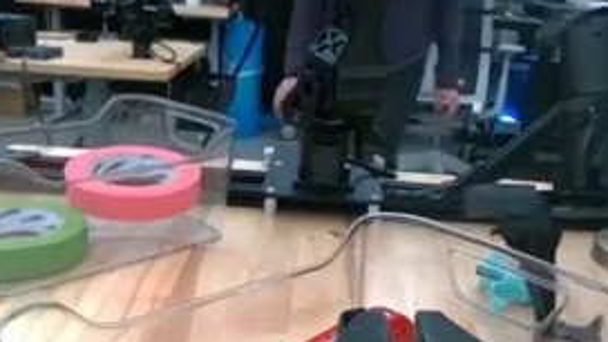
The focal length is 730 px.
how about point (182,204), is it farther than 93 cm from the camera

No

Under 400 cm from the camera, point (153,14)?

Yes

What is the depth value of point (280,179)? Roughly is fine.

79 cm

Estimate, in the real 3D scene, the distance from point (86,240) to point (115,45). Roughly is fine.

182 cm

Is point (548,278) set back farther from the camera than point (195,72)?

No

